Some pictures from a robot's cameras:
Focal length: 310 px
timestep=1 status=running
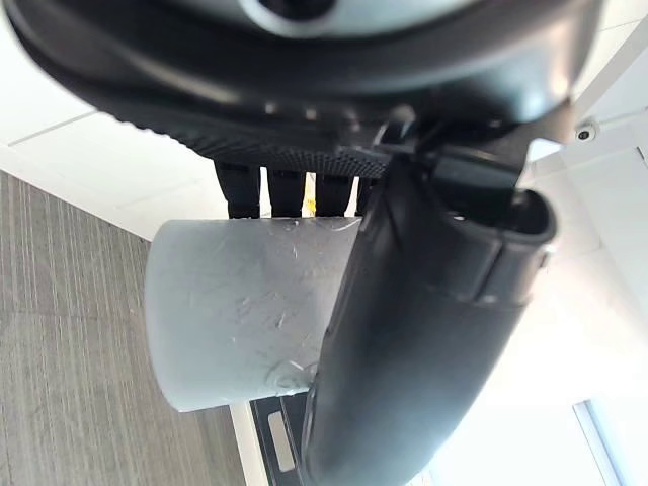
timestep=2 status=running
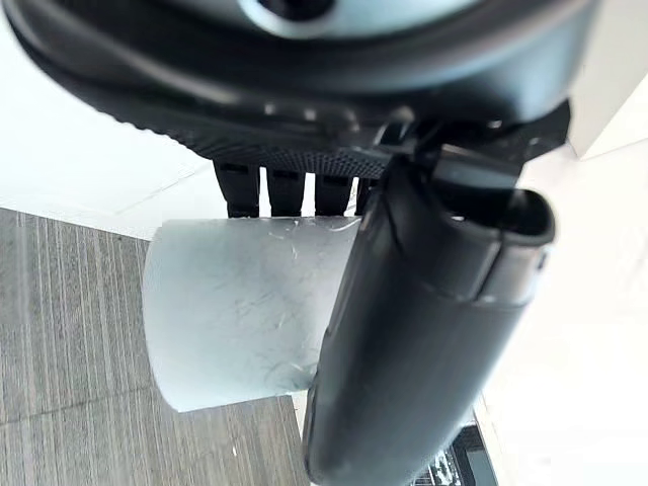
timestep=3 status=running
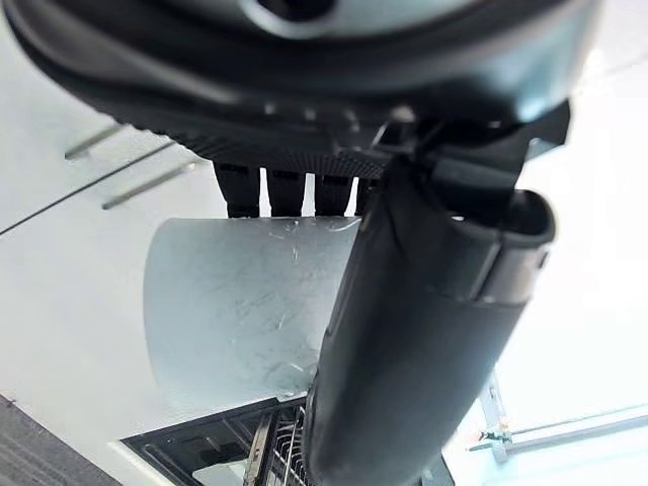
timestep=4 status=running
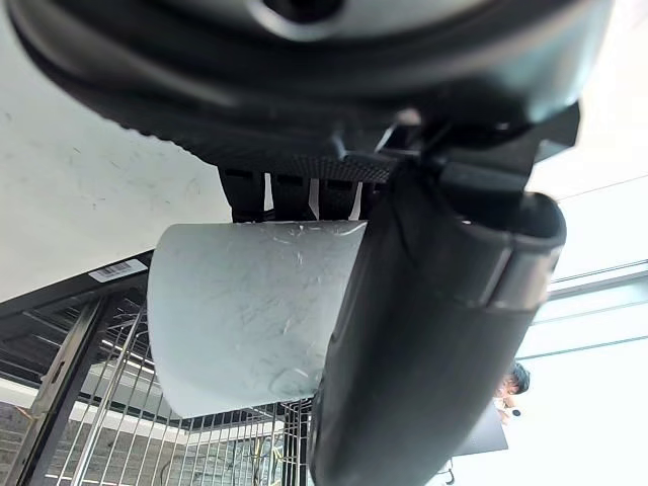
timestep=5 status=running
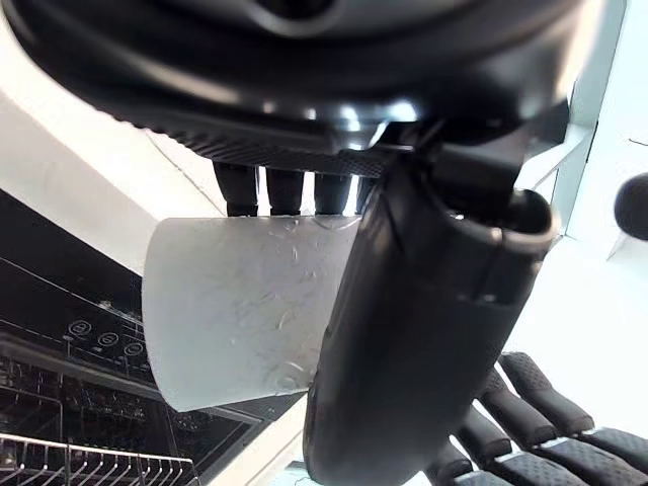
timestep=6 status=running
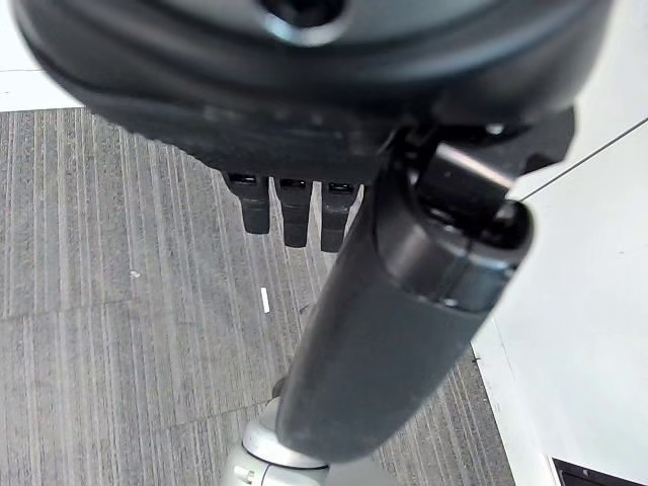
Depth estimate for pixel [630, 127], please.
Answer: Approximately 34.7 cm.
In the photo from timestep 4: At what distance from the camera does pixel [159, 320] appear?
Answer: Approximately 9.3 cm.
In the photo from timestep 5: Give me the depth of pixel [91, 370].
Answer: Approximately 30.4 cm.
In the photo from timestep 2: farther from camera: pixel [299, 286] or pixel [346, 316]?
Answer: Pixel [299, 286].
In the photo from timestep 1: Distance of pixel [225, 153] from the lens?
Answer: Approximately 8.7 cm.
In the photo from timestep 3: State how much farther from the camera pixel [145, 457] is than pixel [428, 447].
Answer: Approximately 65.7 cm.
